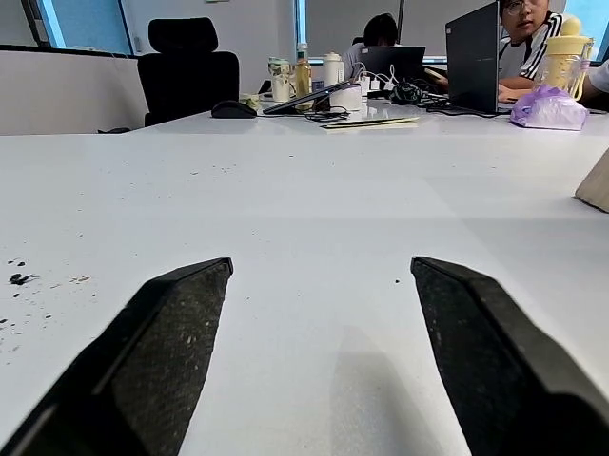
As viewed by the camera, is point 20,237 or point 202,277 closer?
point 202,277

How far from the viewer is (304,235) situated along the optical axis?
0.20 meters

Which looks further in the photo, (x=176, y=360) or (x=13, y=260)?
(x=13, y=260)

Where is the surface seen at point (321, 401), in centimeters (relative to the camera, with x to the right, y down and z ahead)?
(0.3, 5.3, 9.7)

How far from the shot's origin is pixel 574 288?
0.15 m

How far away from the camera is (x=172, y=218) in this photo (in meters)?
0.22

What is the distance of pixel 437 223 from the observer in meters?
0.21

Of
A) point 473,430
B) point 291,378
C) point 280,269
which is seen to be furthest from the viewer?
point 280,269

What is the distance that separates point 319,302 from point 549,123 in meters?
0.65

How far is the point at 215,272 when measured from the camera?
0.306 feet

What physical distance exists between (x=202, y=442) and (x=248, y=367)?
0.03 meters

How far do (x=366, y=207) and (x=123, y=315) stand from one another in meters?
0.20

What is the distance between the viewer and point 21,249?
185mm

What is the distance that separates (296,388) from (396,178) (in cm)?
24.6

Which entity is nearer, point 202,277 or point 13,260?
point 202,277

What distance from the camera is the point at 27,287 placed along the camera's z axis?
0.497 ft

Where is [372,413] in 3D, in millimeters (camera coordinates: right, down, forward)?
(19, 55, 94)

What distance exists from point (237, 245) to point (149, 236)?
2.58 inches

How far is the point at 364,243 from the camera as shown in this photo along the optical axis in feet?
0.61

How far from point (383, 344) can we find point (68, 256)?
0.19 meters

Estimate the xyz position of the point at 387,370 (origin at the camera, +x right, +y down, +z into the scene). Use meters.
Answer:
(0.028, 0.047, 0.108)

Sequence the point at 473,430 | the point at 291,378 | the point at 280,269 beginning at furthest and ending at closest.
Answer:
the point at 280,269
the point at 291,378
the point at 473,430

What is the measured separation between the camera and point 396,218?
0.708ft
